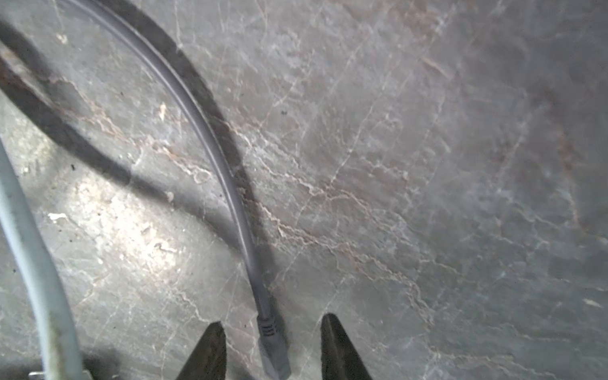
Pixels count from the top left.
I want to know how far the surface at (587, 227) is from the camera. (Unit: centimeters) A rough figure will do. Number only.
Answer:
12
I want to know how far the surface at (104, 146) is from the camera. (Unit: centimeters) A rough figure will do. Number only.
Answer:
9
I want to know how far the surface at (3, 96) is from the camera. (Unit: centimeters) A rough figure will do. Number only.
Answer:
8
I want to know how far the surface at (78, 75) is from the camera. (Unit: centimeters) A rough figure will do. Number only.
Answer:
9
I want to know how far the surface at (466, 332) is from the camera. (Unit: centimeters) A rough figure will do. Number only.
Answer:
12
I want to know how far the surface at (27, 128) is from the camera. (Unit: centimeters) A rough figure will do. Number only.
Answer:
9
